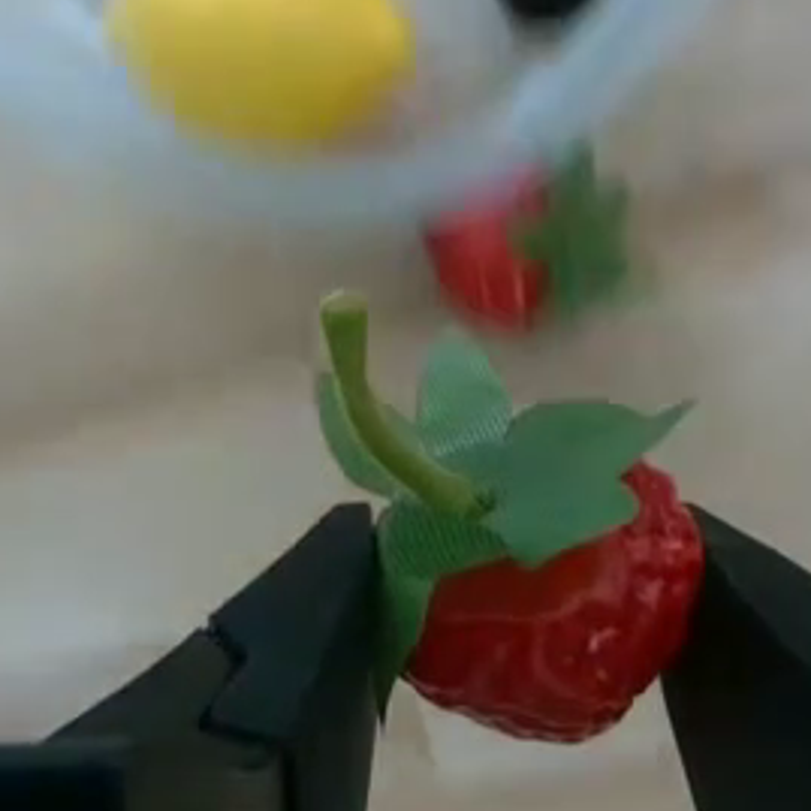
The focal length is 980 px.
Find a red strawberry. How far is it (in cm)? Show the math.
Pixel: (547, 643)
Edge pixels: (439, 704), (701, 549)
Size in pixels = sqrt((701 - 439)^2 + (704 - 549)^2) = 304 px
True size: about 2.9 cm
Distance = focal length * true size / size in pixels = 980 * 2.9 / 304 = 9.3 cm
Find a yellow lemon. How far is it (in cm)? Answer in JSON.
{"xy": [257, 25], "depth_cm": 17.7}
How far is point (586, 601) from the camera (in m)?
0.09
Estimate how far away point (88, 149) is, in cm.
22.9
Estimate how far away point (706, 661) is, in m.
0.09
